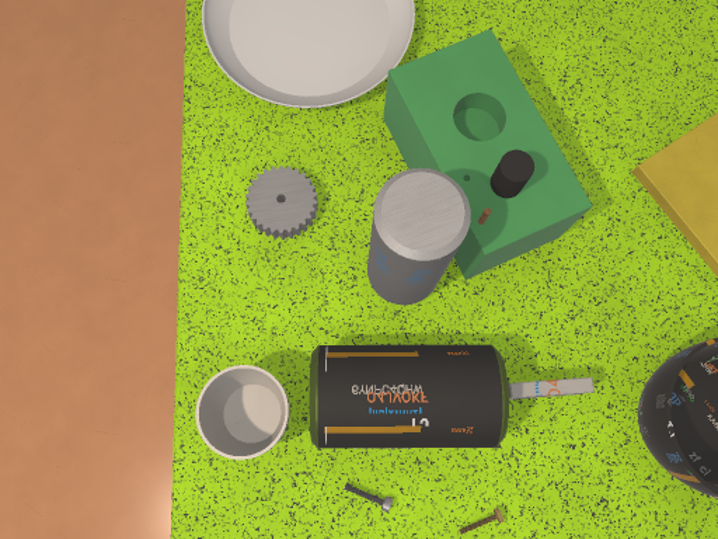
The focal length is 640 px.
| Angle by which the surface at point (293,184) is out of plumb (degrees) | 90 |
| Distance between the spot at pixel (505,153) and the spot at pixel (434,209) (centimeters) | 7.7 |
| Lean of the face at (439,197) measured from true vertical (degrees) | 90 |
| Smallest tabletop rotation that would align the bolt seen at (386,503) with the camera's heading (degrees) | 71 |
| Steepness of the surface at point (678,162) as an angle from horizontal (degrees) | 0 |
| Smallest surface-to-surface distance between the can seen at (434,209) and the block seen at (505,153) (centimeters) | 1.2 |
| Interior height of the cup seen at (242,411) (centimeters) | 4.3 |
